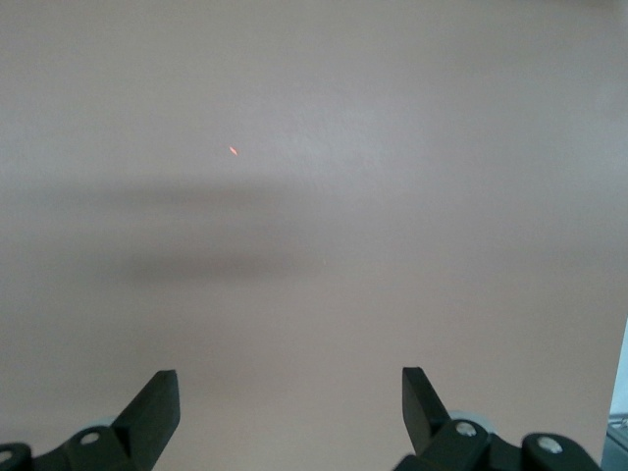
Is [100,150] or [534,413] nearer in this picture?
[100,150]

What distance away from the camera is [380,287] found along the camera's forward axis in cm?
55.9

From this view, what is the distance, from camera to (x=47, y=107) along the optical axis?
0.47m

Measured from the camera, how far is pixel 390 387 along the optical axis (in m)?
0.59

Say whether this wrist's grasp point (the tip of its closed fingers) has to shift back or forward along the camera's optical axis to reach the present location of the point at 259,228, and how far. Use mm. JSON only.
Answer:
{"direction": "forward", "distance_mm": 360}

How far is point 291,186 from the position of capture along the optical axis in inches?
20.41

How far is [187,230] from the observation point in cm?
51.4

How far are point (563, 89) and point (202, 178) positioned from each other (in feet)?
1.70

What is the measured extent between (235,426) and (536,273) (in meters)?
0.52

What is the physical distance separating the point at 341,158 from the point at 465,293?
0.914 feet

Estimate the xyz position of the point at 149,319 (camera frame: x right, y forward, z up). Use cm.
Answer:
(-23.4, 53.1, -11.6)

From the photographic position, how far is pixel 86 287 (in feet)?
1.69

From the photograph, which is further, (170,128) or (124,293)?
(124,293)

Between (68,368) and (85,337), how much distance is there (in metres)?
0.05

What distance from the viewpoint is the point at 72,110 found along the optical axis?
471 millimetres

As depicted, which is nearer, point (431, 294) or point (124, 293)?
point (124, 293)

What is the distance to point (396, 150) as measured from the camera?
1.720ft

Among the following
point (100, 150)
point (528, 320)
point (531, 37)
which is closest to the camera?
point (100, 150)

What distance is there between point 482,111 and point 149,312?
543 millimetres

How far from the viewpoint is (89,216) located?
1.630ft

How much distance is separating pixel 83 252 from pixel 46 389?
209 mm

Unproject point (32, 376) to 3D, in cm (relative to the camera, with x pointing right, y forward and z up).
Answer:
(-39.8, 52.8, -19.5)

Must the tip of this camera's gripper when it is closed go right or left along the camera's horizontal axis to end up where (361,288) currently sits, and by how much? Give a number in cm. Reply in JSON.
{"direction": "right", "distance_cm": 7.7}

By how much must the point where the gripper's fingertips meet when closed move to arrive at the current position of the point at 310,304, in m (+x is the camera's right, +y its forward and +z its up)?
(0.002, 0.388, -0.038)

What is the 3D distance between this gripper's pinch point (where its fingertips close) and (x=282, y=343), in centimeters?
40.8

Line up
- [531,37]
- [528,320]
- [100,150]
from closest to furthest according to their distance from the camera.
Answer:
[100,150], [531,37], [528,320]

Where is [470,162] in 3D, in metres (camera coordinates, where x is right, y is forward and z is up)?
(0.219, 0.538, 0.106)
